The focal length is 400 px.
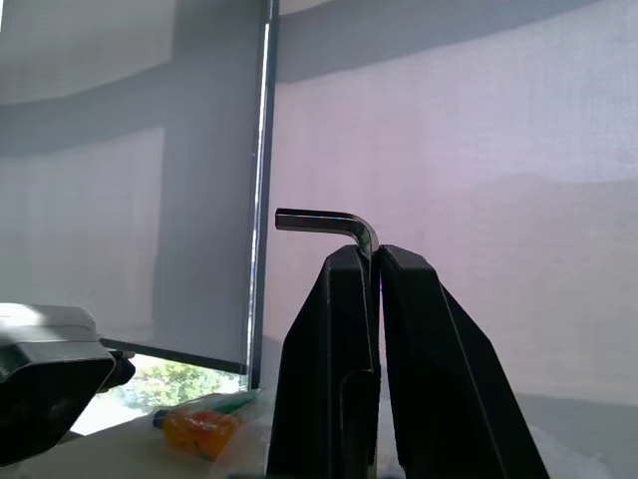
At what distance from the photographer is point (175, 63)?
36.98 inches

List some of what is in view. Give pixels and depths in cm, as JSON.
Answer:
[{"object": "loose hex key", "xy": [329, 221], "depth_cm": 10.7}]

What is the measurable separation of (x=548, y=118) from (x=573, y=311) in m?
0.297

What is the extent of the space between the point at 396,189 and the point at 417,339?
67.7cm

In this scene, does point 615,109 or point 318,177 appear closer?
point 615,109

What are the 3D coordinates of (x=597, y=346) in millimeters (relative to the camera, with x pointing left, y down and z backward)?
(-403, 153, -553)

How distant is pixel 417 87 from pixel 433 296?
721 mm

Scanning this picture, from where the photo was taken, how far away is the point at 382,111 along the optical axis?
2.434ft

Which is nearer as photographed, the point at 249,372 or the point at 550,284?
the point at 550,284

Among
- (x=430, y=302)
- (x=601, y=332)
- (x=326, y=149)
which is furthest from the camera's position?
(x=326, y=149)

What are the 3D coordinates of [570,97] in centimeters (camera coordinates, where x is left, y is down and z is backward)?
(-38.8, -21.6, -58.9)

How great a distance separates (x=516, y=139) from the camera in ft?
2.047

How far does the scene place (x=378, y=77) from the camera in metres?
0.750

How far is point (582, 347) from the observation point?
56.1 centimetres

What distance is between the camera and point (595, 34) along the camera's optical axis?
0.577m

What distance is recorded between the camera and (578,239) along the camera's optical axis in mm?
576

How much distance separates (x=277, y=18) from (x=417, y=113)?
0.400m

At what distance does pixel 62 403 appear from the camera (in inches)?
5.59
